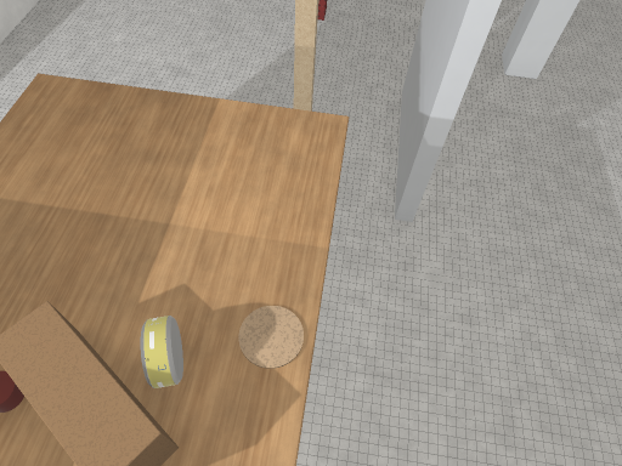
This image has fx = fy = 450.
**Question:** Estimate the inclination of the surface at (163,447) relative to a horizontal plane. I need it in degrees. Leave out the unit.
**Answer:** 90

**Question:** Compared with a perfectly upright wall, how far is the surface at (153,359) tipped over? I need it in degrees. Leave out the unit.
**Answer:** 58

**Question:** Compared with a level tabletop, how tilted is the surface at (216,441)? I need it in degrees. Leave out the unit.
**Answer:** 0

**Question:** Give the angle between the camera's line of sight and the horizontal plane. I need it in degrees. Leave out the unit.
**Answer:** 56

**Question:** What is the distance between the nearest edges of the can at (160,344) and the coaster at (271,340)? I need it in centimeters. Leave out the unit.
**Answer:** 8

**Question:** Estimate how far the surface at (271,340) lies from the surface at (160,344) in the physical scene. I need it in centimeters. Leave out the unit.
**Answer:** 15

